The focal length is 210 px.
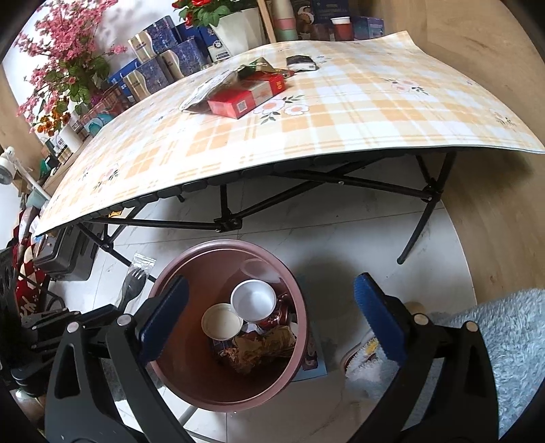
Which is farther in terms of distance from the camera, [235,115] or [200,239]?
[200,239]

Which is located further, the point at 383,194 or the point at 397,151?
the point at 383,194

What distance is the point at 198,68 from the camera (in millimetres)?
698

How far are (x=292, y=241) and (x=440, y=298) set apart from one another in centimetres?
52.2

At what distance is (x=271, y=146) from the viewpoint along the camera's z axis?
0.174 m

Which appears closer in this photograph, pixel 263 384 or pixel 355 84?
pixel 355 84

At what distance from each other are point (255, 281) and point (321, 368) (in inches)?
10.58

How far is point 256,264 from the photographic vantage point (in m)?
0.344

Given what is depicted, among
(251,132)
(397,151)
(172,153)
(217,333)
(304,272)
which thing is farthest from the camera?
(304,272)

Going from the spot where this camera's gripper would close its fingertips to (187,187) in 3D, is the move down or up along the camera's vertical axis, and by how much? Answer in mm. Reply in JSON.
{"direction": "up", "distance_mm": 65}

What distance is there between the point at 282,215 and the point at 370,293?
66.1cm

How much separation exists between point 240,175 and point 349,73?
0.249 m

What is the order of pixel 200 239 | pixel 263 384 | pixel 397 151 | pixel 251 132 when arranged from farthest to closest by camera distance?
pixel 200 239
pixel 263 384
pixel 251 132
pixel 397 151

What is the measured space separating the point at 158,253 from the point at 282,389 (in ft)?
2.573

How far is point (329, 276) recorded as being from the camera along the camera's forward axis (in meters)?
0.585

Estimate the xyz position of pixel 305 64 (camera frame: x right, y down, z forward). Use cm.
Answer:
(5.3, -25.5, 27.8)

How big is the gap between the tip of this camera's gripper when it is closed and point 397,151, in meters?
0.138

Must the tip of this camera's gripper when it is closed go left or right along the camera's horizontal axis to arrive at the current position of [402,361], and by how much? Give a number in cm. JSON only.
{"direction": "right", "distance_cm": 4.6}

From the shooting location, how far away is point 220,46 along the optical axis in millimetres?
660

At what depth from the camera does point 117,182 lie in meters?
0.225

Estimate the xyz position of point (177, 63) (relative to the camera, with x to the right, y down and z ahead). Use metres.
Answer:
(-0.418, -0.676, 0.661)

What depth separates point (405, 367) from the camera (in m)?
0.042

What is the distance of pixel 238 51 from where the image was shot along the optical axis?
52.3 centimetres

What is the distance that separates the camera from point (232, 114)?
22.1 cm

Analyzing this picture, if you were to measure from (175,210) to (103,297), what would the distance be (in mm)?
599

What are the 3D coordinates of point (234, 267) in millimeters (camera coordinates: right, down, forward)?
(-69, 89, 372)

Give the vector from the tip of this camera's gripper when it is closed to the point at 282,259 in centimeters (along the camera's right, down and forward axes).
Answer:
(3.0, 9.2, 52.4)
